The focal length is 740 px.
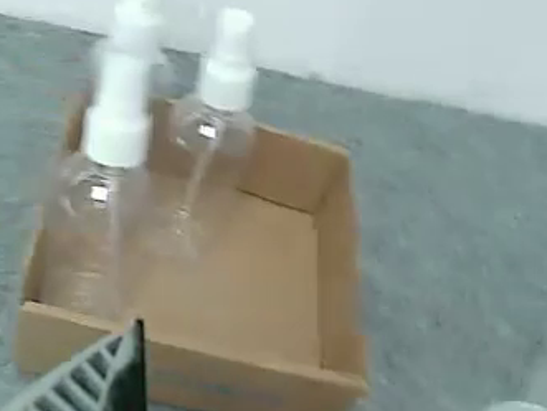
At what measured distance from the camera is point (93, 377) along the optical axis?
10.7 cm

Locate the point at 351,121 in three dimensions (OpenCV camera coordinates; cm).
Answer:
(5.5, -6.0, 53.9)

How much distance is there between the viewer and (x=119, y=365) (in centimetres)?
11.0

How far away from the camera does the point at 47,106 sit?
44.3 centimetres

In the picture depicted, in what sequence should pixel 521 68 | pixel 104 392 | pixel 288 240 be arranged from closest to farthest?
pixel 104 392
pixel 288 240
pixel 521 68

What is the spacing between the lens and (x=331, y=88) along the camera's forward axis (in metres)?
0.56

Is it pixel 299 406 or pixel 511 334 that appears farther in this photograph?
pixel 511 334

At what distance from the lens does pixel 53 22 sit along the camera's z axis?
0.49 m

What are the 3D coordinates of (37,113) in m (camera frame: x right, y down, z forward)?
(-0.140, -0.055, 0.437)

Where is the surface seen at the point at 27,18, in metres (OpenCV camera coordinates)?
(-0.161, -0.122, 0.485)

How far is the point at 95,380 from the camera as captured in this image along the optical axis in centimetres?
10.7

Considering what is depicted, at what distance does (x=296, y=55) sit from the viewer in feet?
1.94

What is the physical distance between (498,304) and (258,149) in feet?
0.59

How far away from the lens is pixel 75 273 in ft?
1.17

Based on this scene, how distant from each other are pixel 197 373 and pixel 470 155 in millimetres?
310

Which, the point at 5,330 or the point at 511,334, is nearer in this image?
the point at 5,330

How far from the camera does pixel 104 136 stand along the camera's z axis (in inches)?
11.94

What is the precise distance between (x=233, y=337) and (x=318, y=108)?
20.8cm

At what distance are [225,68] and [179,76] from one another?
17.6 cm

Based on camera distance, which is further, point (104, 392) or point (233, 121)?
point (233, 121)

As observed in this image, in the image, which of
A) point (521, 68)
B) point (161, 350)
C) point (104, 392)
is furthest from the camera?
point (521, 68)

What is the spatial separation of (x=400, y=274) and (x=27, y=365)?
0.23 meters

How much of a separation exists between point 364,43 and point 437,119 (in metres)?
0.08
